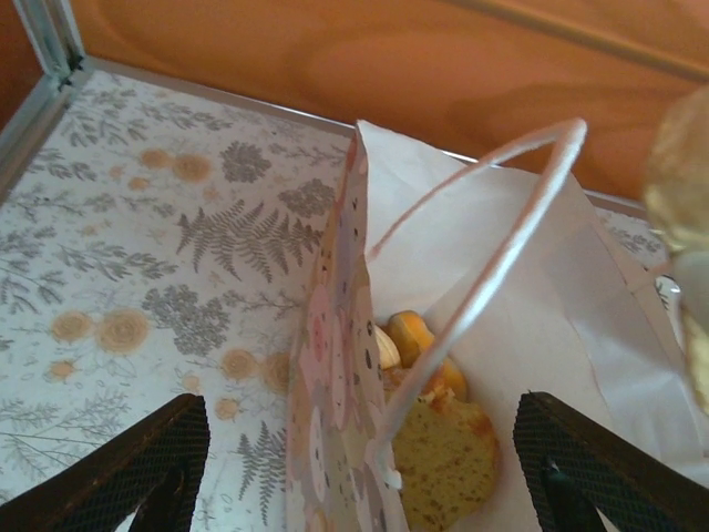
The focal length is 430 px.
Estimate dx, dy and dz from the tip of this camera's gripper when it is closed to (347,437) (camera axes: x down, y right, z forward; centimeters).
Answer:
(3.8, -0.5, 8.2)

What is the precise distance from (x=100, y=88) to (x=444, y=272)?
466 mm

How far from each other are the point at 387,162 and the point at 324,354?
10.7 cm

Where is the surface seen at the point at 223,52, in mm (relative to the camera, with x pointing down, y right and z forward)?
(-262, -163, 530)

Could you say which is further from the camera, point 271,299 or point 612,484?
point 271,299

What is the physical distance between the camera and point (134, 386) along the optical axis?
35.9 centimetres

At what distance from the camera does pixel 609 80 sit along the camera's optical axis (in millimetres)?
510

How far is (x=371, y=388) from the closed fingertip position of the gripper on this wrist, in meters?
0.052

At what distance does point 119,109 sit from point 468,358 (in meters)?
0.467

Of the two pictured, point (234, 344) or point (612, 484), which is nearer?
point (612, 484)

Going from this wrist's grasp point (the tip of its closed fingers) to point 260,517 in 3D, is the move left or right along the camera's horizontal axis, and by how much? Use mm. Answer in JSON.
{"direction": "left", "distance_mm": 76}

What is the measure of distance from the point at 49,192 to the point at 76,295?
4.73 inches

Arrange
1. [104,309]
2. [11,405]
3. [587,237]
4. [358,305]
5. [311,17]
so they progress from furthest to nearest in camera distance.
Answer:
[311,17] → [104,309] → [11,405] → [587,237] → [358,305]

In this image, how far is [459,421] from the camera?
0.887 ft

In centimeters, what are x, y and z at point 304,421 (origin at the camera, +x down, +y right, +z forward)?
(10.1, -3.3, 27.9)

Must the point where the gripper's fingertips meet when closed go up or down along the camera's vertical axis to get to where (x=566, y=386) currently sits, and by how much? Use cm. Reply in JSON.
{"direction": "down", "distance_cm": 3.4}

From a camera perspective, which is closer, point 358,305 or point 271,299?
point 358,305

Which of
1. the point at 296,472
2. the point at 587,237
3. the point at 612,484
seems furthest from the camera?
the point at 296,472

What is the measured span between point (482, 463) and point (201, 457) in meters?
0.228

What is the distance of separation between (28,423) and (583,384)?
1.281 feet

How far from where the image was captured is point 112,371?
36.1 cm

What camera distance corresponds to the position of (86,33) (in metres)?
0.526

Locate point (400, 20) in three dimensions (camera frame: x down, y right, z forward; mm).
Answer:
(-271, 50, 476)

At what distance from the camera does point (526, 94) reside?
538 millimetres

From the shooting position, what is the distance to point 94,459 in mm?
64

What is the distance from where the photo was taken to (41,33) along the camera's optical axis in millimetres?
500

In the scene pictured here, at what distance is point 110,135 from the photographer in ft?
1.553
